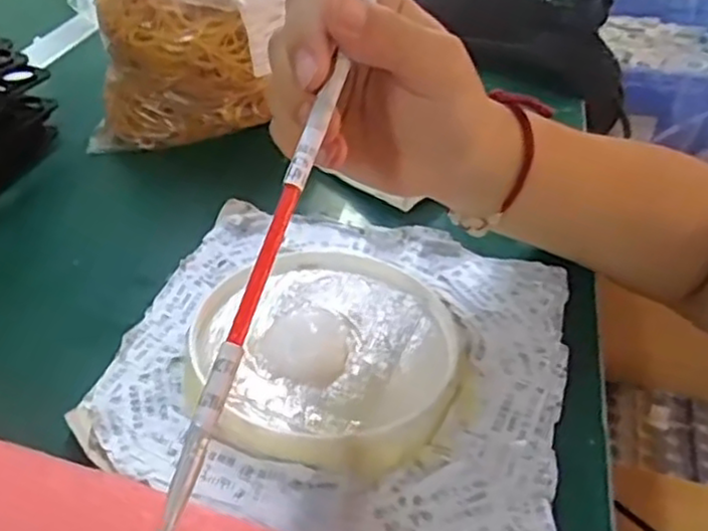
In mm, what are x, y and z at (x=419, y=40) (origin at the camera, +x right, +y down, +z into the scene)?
(22, -78, 247)

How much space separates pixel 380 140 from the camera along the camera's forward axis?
0.978 feet

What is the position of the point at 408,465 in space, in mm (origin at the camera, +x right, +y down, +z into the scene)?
(21, 81, 290)

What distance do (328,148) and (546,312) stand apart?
0.174 meters

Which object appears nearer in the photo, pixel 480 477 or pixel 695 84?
pixel 480 477

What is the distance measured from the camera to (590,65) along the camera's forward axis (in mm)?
589

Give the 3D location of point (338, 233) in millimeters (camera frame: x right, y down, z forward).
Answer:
(-10, -18, 411)

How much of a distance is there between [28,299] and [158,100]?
177 mm

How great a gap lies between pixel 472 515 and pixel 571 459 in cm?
5.4

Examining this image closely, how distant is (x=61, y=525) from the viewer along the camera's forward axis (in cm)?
24.4

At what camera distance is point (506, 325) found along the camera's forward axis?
1.169 feet

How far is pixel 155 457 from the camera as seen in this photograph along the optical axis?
0.282 metres

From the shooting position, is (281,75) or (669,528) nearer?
(281,75)

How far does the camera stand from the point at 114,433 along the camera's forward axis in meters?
0.289

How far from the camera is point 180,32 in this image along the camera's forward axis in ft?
1.421

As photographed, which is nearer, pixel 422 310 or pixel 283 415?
pixel 283 415

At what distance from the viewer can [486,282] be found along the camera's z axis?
1.249 ft

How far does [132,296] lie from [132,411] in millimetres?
85

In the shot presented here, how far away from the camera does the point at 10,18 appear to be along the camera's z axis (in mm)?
946

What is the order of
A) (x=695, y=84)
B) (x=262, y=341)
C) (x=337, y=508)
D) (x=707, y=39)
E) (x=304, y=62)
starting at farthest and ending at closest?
(x=707, y=39), (x=695, y=84), (x=262, y=341), (x=337, y=508), (x=304, y=62)

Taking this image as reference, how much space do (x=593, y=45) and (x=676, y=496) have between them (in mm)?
469

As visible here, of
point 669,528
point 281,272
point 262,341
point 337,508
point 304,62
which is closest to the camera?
point 304,62

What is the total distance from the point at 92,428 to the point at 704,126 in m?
1.294
